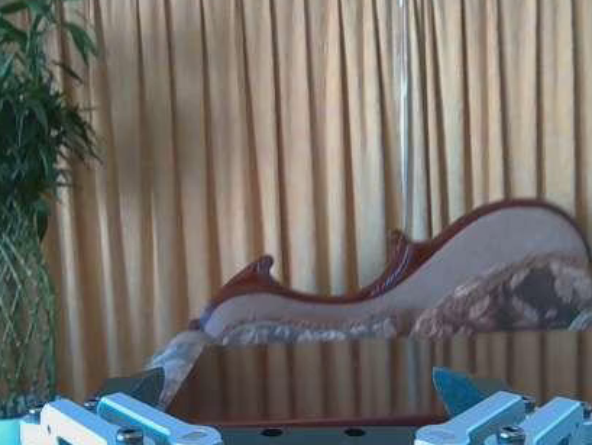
**How far off is the surface at 540,76 from the surface at 259,341, in meters? Return JSON.**
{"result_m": 2.04}

**How far back from the lens is the surface at 206,374, in meters? Return JSON.**
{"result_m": 1.02}

**Depth to the surface at 259,341, please. Measure in meters. Return JSON.**
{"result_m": 2.09}

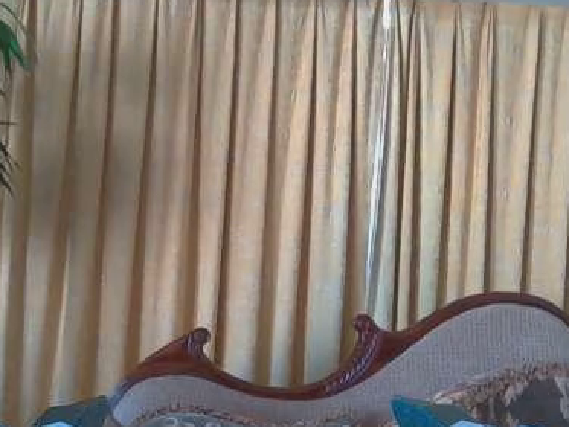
**How far off is the surface at 128,340 from the surface at 340,281, in meters? Return JSON.**
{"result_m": 0.94}

**How far back from the lens is the surface at 458,40, in meters? Return JSON.**
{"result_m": 2.83}

**Depth to the surface at 461,44, please. Measure in meters. Return JSON.**
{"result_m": 2.84}

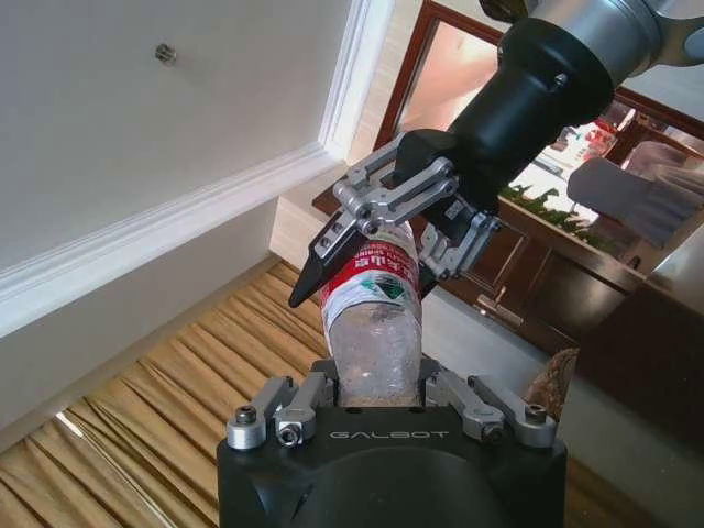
**How far off is the surface at 257,363 from the surface at 587,206, in meters? Return JSON.**
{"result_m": 2.19}

**How far back from the lens is the surface at 257,363, in meters? Return JSON.**
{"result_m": 2.67}

**Depth to the surface at 142,387, please. Measure in meters. Return JSON.**
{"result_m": 2.35}

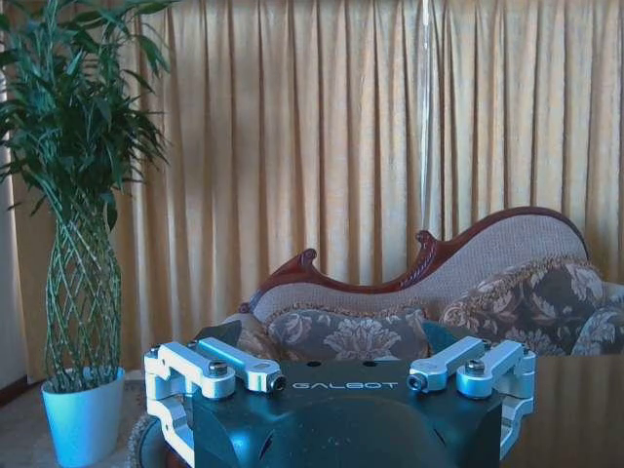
**How far off is the surface at 512,271 from the surface at 340,316, in meters? Return JSON.**
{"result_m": 0.76}

**How far back from the lens is the surface at 340,316, in meters? Return JSON.**
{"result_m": 1.63}

**Depth to the surface at 25,54, please. Measure in meters. Return JSON.**
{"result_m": 1.50}

